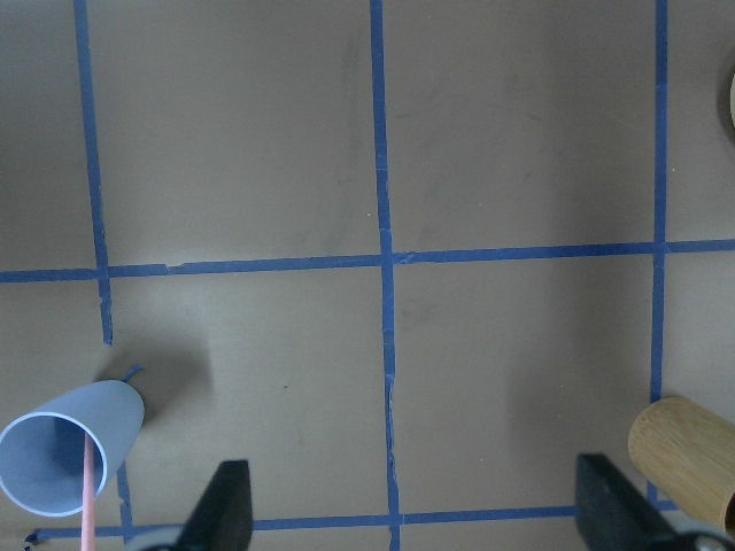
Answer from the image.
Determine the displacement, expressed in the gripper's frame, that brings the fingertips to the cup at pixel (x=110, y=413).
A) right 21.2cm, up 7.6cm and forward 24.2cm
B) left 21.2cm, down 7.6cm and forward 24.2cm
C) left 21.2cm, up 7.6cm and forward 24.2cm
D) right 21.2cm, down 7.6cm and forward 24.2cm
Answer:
B)
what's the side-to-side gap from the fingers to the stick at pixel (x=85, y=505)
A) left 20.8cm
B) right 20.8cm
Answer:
A)
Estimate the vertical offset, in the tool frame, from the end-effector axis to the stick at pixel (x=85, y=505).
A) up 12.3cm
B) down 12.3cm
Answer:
B)
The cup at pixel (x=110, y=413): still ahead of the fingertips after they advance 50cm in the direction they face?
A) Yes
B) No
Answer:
B)
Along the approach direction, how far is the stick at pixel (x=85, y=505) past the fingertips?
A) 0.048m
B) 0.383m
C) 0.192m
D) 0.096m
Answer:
C)
